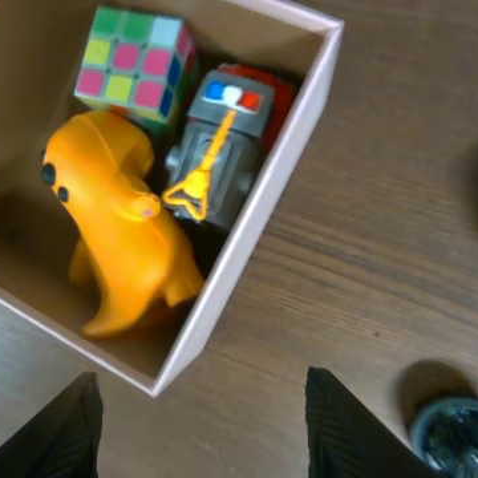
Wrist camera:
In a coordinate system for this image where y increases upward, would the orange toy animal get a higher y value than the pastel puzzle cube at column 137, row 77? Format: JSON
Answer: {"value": "no"}
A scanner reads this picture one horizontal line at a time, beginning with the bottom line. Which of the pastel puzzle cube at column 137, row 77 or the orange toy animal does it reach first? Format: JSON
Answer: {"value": "the orange toy animal"}
